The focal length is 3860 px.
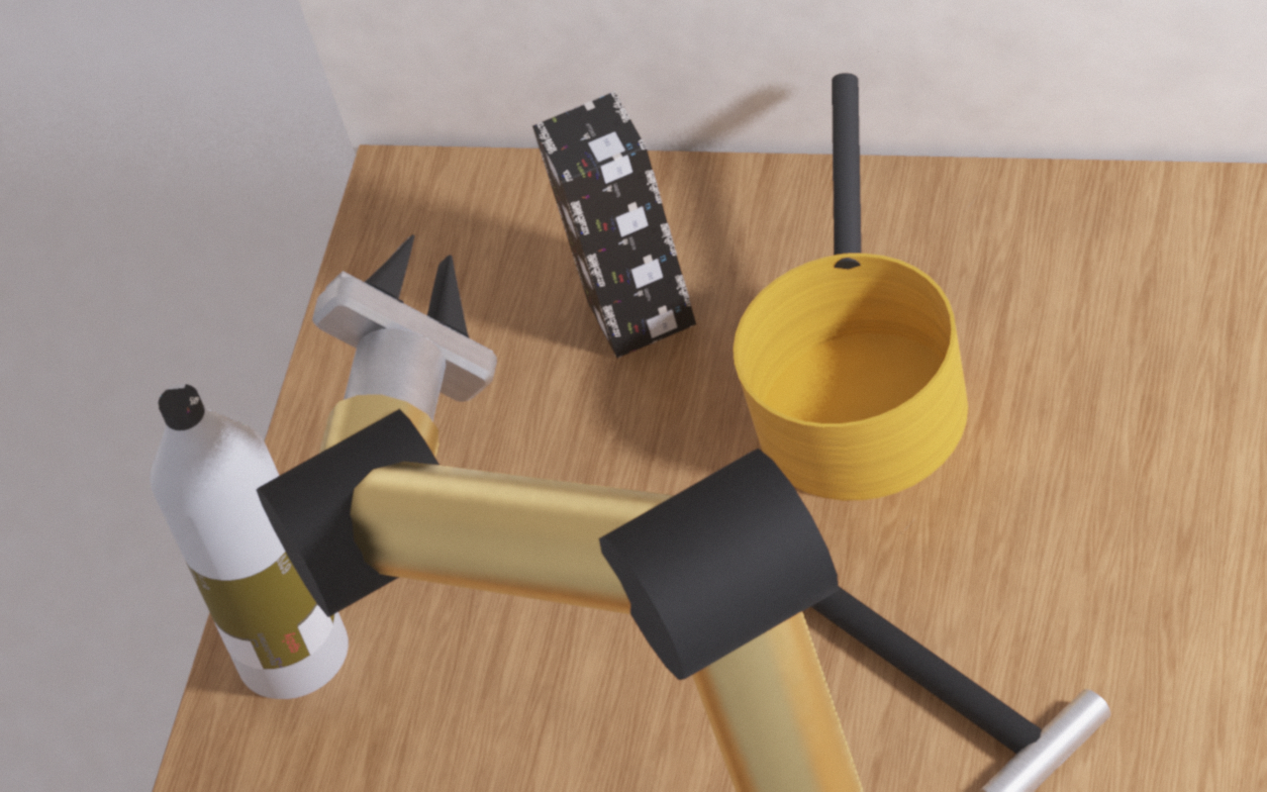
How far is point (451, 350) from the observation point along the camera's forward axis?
8.595 feet

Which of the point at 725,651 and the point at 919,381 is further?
the point at 919,381

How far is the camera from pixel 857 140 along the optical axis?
3.03 meters

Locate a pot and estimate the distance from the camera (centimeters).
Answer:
(852, 354), 303.2 centimeters

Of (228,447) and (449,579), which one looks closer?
(449,579)

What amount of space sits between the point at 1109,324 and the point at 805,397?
0.798 feet

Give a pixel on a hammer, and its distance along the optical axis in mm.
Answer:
(973,698), 2782 mm

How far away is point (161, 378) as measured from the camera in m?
4.35

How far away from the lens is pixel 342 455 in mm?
2510

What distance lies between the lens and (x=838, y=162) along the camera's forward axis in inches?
118.86

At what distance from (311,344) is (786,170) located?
1.361 feet

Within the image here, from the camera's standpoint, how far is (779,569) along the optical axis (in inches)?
88.64

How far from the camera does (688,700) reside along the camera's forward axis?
112.61 inches

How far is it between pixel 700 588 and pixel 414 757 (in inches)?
26.98

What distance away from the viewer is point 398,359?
101.59 inches

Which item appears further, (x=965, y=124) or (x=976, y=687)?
(x=965, y=124)

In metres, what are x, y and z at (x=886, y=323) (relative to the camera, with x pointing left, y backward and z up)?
(-0.198, -3.028, 0.057)

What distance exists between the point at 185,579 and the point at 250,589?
4.435 ft

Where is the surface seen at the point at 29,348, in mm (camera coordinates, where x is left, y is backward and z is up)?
(692, -4419, 54)
